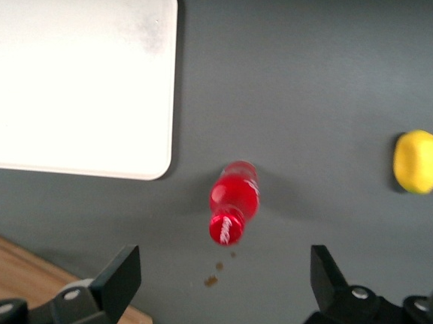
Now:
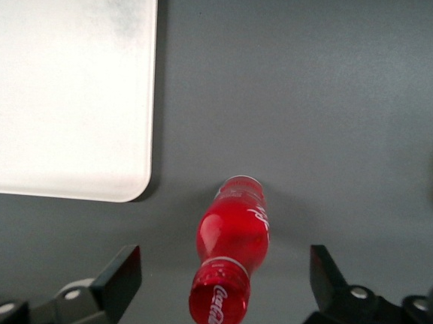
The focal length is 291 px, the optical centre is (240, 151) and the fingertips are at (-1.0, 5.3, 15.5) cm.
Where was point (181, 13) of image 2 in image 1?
[194, 35]
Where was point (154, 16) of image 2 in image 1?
[174, 37]
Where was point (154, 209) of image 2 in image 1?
[173, 185]
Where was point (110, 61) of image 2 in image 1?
[139, 71]
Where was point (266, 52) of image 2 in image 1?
[259, 66]
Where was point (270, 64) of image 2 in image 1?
[262, 75]
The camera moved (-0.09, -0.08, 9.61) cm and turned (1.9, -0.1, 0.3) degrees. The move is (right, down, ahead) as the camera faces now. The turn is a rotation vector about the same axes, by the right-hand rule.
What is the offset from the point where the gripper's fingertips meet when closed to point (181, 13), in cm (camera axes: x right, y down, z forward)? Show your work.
In image 1: (194, 35)
Lens distortion: small
Corrected for the turn = (194, 35) rotated by (-1.9, 0.1, -0.3) degrees = (195, 46)
Parallax in y = 46 − 13 = 33 px
Pixels from centre = 46 − 151 = -105 px
Depth = (focal length × move down − pixels from centre × move ahead) / parallax = (291 × (-0.08) − (-105) × 9.61) / 33 = (-23.28 − (-1009.05)) / 33 = 985.77 / 33 = 29.9 cm
Right of the camera ≈ -6.1 cm
Down from the camera ≈ -14.4 cm
Offset = (right, down, depth) − fingertips = (-6.1, -14.4, 29.9) − (-1.0, 5.3, 15.5) = (-5.1, -19.7, 14.4) cm
Would the fingertips close on that exact spot? no
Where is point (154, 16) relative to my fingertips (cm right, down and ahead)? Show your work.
In image 1: (174, 37)
Lens distortion: small
Corrected for the turn = (174, 37) rotated by (-1.9, 0.1, -0.3) degrees = (175, 48)
Parallax in y = 48 − 16 = 32 px
Pixels from centre = 48 − 151 = -103 px
Depth = (focal length × move down − pixels from centre × move ahead) / parallax = (291 × (-0.08) − (-103) × 9.61) / 32 = (-23.28 − (-989.83)) / 32 = 966.55 / 32 = 30.2 cm
Right of the camera ≈ -9.0 cm
Down from the camera ≈ -14.2 cm
Offset = (right, down, depth) − fingertips = (-9.0, -14.2, 30.2) − (-1.0, 5.3, 15.5) = (-8.0, -19.5, 14.7) cm
Would the fingertips close on that exact spot? no
